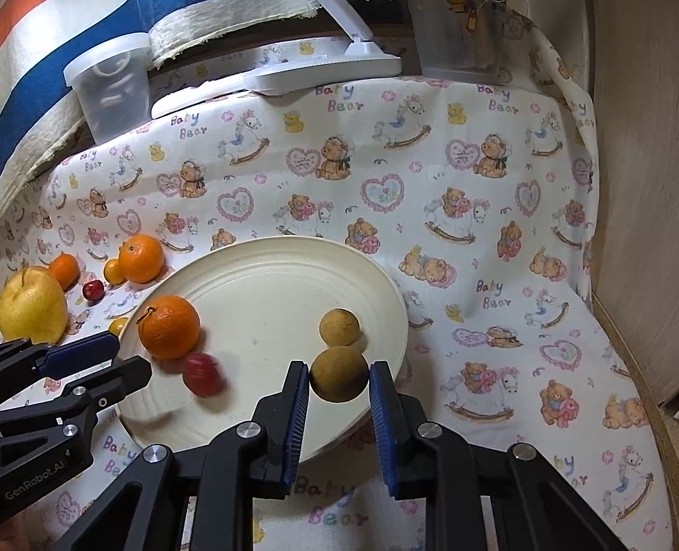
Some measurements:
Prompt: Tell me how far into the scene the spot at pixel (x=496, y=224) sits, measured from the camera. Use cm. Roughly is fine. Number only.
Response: 23

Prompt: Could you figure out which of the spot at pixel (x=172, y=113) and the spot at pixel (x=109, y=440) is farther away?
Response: spot at pixel (x=172, y=113)

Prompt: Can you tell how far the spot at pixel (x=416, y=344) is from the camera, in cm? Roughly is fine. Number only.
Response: 21

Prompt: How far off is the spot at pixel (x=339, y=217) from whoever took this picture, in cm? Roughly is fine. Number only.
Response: 27

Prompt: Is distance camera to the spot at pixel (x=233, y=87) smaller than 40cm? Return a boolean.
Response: True

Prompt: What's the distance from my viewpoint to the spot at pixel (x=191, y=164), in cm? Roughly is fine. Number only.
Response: 25

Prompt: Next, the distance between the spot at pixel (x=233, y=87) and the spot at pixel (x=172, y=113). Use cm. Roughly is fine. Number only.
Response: 7

